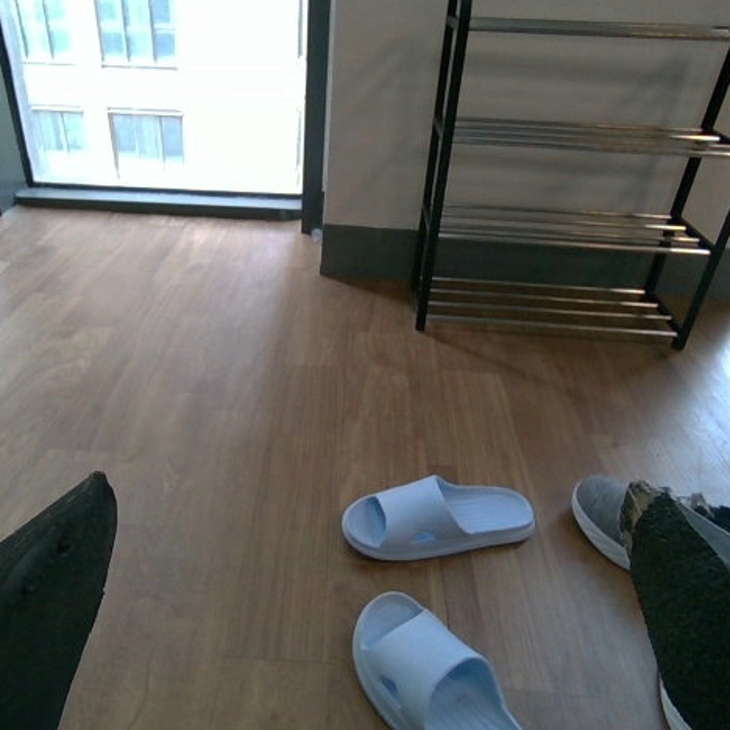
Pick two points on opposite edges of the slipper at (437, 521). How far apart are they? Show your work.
Real size ≈ 8.9 cm
Opposite edges: (430, 476), (443, 554)
Apparent size = sqrt((443 - 430)^2 + (554 - 476)^2) = 79 px
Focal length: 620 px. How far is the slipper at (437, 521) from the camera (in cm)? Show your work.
Depth = focal length * real size / apparent size = 620 * 8.9 / 79 = 69.8 cm
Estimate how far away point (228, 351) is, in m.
1.091
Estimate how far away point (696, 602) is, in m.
0.082
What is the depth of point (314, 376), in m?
1.020
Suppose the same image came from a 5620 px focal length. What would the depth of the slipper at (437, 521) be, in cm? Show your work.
Depth = focal length * real size / apparent size = 5620 * 8.9 / 79 = 633.1 cm
